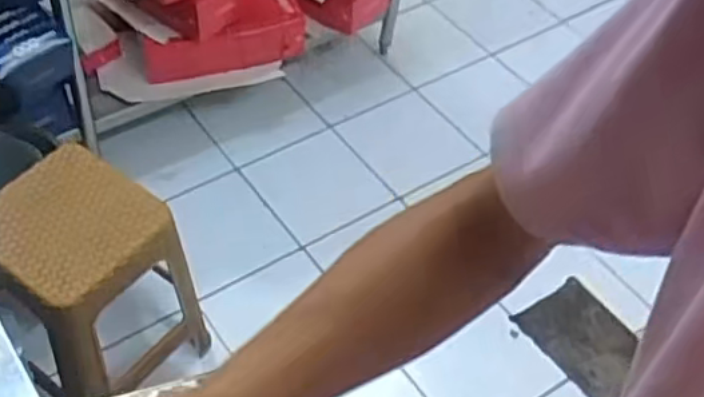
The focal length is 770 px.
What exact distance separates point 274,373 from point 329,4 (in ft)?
6.105

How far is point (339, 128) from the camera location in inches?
90.67

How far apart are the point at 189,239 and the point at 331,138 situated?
21.86 inches

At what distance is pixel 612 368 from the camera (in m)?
1.866

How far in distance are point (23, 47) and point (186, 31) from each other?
48.3cm

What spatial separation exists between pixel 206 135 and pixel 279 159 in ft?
0.710

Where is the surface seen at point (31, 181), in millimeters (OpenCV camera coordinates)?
(-594, -34, 1380)

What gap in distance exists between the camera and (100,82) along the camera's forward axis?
206.7 centimetres

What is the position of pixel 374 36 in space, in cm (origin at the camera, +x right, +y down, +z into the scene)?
(5.8, -47.7, 237.0)

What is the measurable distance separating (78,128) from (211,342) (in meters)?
0.669

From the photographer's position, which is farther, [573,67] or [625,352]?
[625,352]

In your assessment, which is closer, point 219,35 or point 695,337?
point 695,337

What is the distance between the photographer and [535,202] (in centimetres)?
39.1

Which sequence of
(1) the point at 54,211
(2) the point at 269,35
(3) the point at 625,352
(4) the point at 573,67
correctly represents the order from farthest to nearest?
(2) the point at 269,35 → (3) the point at 625,352 → (1) the point at 54,211 → (4) the point at 573,67

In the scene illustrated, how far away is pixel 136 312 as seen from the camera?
1766mm

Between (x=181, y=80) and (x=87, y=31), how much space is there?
0.396m

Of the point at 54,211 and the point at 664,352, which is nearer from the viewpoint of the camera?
the point at 664,352

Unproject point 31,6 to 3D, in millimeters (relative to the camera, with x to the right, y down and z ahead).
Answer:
(-699, -419, 1650)

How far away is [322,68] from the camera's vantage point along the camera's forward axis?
2.337 meters

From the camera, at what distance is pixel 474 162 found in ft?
7.408

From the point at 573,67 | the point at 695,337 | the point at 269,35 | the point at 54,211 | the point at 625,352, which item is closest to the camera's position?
the point at 695,337

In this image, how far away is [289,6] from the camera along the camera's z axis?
213.7 cm

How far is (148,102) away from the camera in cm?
208.4
